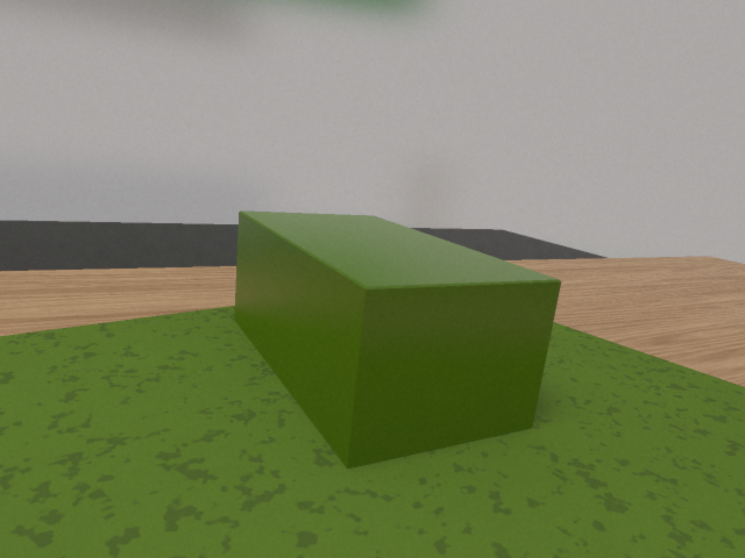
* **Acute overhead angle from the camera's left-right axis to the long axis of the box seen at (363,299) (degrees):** 62
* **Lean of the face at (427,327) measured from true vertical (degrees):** 0
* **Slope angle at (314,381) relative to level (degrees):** 90
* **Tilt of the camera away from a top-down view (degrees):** 76
